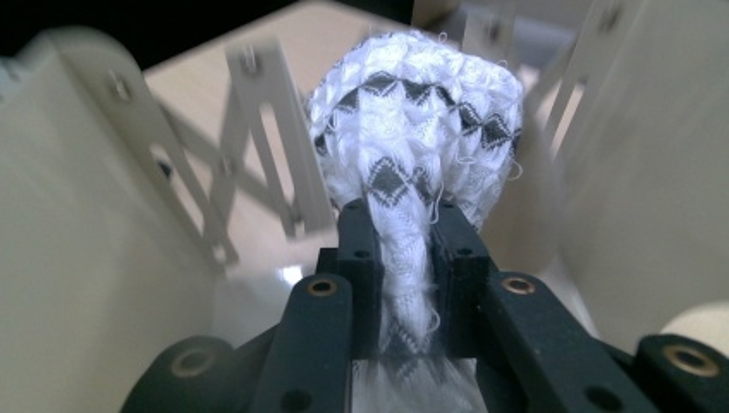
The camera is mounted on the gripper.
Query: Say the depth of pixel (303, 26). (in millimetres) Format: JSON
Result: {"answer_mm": 574}
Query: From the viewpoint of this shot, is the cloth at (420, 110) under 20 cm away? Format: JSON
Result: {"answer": true}
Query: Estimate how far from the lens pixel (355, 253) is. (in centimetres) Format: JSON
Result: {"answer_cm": 7.8}
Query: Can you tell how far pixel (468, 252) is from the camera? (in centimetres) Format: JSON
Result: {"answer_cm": 7.8}
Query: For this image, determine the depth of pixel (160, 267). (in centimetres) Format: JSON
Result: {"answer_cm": 19.9}
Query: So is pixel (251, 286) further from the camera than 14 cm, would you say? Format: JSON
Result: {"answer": true}
